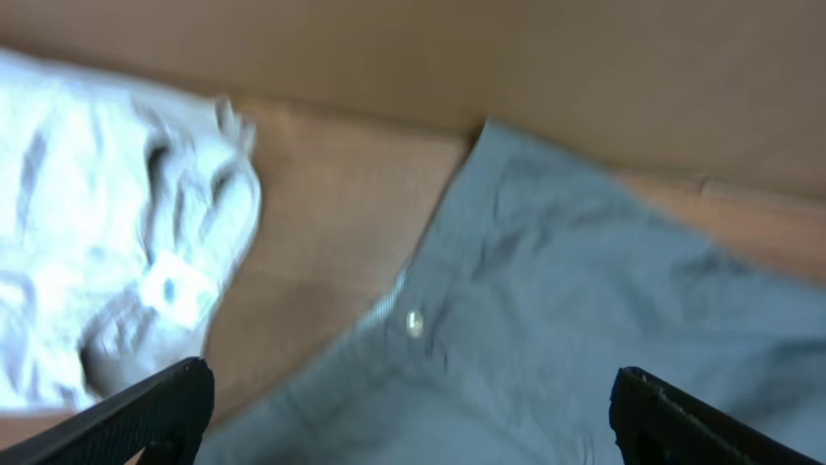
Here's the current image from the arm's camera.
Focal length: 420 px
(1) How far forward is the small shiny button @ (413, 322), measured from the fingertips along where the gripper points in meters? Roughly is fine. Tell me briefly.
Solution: 0.23 m.
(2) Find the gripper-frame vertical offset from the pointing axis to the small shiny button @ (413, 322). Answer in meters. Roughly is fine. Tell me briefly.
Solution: It's 0.16 m down in the gripper's frame.
